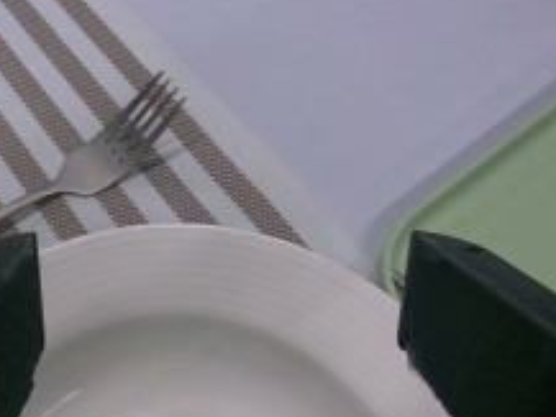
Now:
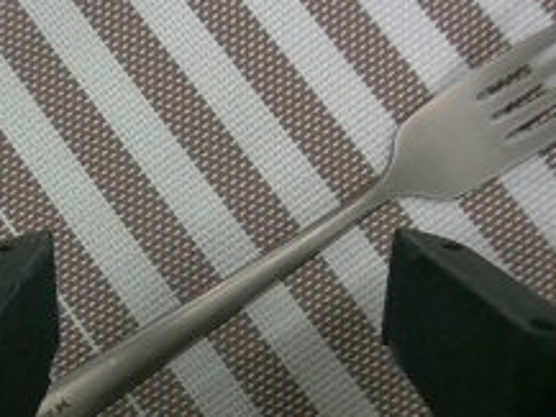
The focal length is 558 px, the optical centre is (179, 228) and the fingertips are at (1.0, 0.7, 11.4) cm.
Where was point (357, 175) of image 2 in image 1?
[37, 178]
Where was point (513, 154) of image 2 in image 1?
[125, 170]
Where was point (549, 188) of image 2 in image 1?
[148, 191]
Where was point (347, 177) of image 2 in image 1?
[31, 180]
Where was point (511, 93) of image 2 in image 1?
[120, 133]
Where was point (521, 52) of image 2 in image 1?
[124, 111]
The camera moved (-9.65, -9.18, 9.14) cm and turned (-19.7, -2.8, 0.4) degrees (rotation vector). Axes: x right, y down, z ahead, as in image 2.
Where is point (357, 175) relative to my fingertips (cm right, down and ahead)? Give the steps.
In image 1: (37, 178)
Lens distortion: small
Corrected for the turn = (37, 178) rotated by (19.7, 2.8, -0.4) degrees = (53, -27)
Parallax in x = 53 - 357 = -304 px
Pixels from centre = 53 - 179 = -126 px
Depth = (focal length × move right - pixels from centre × move ahead) / parallax = (558 × (-9.65) - (-126) × 9.14) / (-304) = (-5384.7 - (-1151.64)) / (-304) = -4233.06 / (-304) = 13.9 cm
Right of the camera = (x - centre x) × depth / focal length = (357 - 179) × 13.9 / 558 = 4.4 cm
Down from the camera = (y - centre y) × depth / focal length = (175 - 228) × 13.9 / 558 = -1.3 cm
From the fingertips = (right, down, depth) - fingertips = (4.4, -1.3, 13.9) - (1.0, 0.7, 11.4) = (3.4, -2.0, 2.5) cm
If I closed now, would that point be between the fingertips? no
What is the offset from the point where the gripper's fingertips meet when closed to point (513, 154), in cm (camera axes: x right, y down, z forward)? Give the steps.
In image 1: (125, 170)
Lens distortion: small
Corrected for the turn = (125, 170) rotated by (19.7, 2.8, -0.4) degrees = (147, -39)
Parallax in x = 147 - 513 = -366 px
Pixels from centre = 147 - 179 = -32 px
Depth = (focal length × move right - pixels from centre × move ahead) / parallax = (558 × (-9.65) - (-32) × 9.14) / (-366) = (-5384.7 - (-292.48)) / (-366) = -5092.22 / (-366) = 13.9 cm
Right of the camera = (x - centre x) × depth / focal length = (513 - 179) × 13.9 / 558 = 8.3 cm
Down from the camera = (y - centre y) × depth / focal length = (154 - 228) × 13.9 / 558 = -1.8 cm
From the fingertips = (right, down, depth) - fingertips = (8.3, -1.8, 13.9) - (1.0, 0.7, 11.4) = (7.3, -2.5, 2.5) cm
If I closed now, would that point be between the fingertips? no
